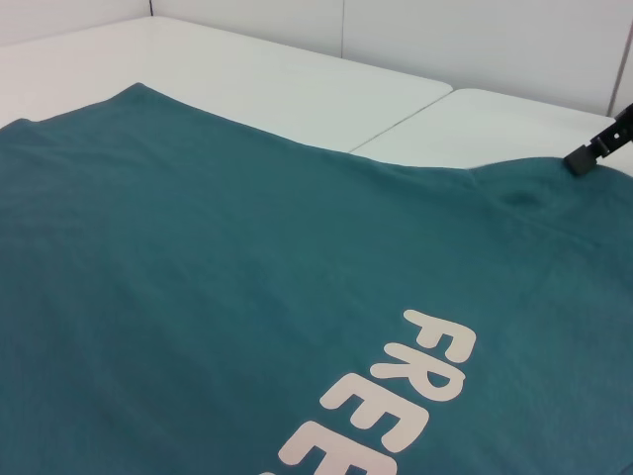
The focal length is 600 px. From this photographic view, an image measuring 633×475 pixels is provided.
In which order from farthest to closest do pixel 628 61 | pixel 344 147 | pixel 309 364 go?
pixel 628 61
pixel 344 147
pixel 309 364

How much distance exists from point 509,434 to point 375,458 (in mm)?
72

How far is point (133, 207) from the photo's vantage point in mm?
487

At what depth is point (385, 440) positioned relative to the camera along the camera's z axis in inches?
11.87

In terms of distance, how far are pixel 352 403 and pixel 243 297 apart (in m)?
0.110

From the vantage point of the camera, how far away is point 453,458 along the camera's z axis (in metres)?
0.294

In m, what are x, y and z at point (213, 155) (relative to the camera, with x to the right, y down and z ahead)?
(-0.092, -0.081, 0.571)

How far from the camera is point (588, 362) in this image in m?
0.352

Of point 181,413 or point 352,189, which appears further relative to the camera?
point 352,189

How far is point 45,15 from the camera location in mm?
889

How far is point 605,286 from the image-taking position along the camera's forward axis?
412 mm

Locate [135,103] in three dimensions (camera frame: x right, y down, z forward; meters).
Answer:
(-0.194, -0.153, 0.676)

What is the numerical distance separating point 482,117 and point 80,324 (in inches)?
19.79

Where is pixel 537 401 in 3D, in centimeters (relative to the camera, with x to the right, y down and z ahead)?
(12.2, 8.6, 32.7)

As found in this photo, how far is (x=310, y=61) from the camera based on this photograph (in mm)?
852

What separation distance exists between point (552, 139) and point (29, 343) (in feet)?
1.755

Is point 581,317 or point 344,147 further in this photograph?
point 344,147

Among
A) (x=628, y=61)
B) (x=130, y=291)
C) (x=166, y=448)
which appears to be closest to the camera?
(x=166, y=448)

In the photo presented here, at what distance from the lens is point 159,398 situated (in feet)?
1.048

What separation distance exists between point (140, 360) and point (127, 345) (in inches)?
0.63

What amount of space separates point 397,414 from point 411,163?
0.315 meters

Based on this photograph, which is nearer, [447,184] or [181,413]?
[181,413]

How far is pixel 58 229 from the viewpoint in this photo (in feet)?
1.498
